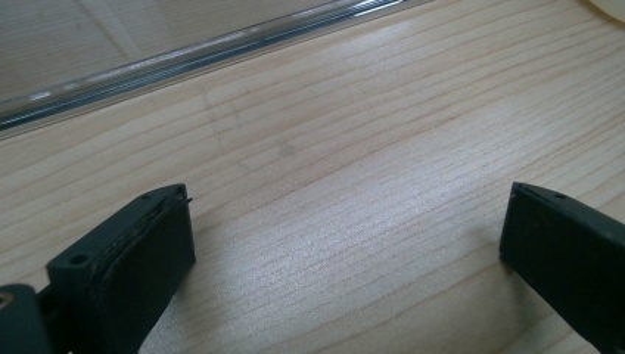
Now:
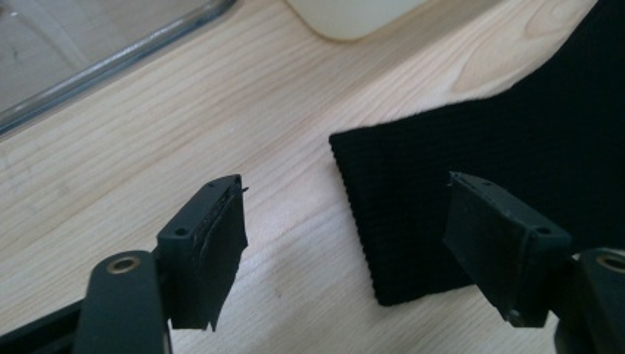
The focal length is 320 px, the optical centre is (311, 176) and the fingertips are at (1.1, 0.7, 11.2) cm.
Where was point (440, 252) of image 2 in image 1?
out of view
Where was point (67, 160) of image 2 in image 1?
[287, 111]
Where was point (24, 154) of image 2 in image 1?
[229, 95]
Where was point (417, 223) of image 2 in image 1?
out of view
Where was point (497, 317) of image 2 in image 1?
out of view
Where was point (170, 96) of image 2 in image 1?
[419, 58]
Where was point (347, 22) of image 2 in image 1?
out of view
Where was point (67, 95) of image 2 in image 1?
[283, 34]
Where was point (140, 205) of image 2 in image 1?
[402, 189]
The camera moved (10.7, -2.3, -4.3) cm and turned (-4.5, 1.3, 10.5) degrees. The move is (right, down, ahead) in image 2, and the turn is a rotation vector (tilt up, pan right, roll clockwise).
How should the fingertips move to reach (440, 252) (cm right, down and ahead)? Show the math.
In image 1: out of view, so can't triangulate
Depth: about 13.1 cm
Right of the camera = (x - centre x) * depth / focal length = (440 - 311) * 13.1 / 320 = 5.3 cm
Down from the camera = (y - centre y) * depth / focal length = (252 - 176) * 13.1 / 320 = 3.1 cm
From the fingertips = (right, down, depth) - fingertips = (5.3, 3.1, 13.1) - (1.1, 0.7, 11.2) = (4.2, 2.4, 1.9) cm
Between the fingers? no
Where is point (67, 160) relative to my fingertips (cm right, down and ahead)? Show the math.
In image 1: (287, 111)
Lens distortion: small
Corrected for the turn = (287, 111) rotated by (4.5, -1.3, -10.5) degrees = (265, 91)
Parallax in x = 265 - 67 = 198 px
Pixels from centre = 265 - 311 = -46 px
Depth = (focal length * move right - pixels from centre * move ahead) / parallax = (320 * 10.7 - (-46) * (-4.3)) / 198 = (3424 - 197.8) / 198 = 3226.2 / 198 = 16.3 cm
Right of the camera: about -12.6 cm
Down from the camera: about -0.8 cm
From the fingertips = (right, down, depth) - fingertips = (-12.6, -0.8, 16.3) - (1.1, 0.7, 11.2) = (-13.7, -1.5, 5.1) cm
Between the fingers? no
